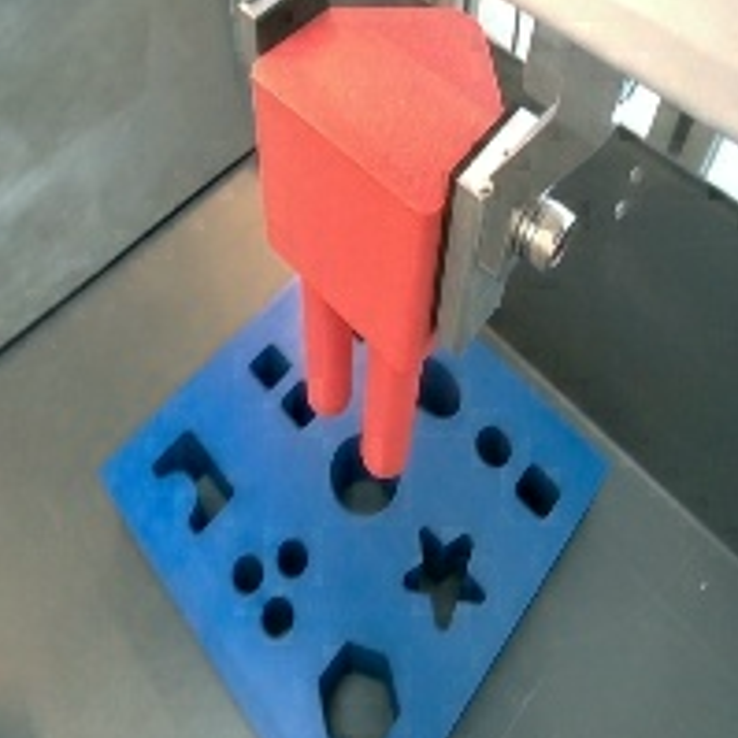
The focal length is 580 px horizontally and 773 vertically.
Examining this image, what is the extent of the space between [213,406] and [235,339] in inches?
1.67

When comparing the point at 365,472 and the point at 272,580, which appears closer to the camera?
the point at 272,580

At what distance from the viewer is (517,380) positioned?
0.392 metres

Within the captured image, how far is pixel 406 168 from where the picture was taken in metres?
0.115

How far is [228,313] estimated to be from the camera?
0.479 m

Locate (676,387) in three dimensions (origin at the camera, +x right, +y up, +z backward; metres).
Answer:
(0.196, -0.009, -0.376)

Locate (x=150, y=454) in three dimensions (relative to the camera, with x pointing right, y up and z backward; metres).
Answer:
(-0.140, -0.041, -0.364)

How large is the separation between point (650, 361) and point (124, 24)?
47.6 cm

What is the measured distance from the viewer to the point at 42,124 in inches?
18.48

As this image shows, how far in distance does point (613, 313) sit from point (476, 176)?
0.310 metres

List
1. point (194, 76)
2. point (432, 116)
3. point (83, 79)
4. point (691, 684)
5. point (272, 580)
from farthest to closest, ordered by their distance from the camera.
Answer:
point (194, 76) → point (83, 79) → point (691, 684) → point (272, 580) → point (432, 116)

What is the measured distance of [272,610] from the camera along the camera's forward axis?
0.331 m

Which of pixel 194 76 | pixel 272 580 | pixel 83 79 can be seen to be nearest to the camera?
pixel 272 580

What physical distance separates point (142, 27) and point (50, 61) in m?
0.084

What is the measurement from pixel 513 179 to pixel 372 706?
0.298 m

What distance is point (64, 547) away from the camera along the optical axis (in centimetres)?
38.8

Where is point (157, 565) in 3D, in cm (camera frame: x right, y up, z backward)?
(-12.3, -8.6, -33.3)

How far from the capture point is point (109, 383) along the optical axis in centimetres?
44.6

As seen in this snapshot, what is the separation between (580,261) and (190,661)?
1.035 feet

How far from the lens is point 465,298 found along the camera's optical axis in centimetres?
12.1

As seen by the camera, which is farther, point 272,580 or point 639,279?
point 639,279

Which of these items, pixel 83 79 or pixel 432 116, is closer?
pixel 432 116

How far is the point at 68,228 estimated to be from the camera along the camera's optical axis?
47.9 cm
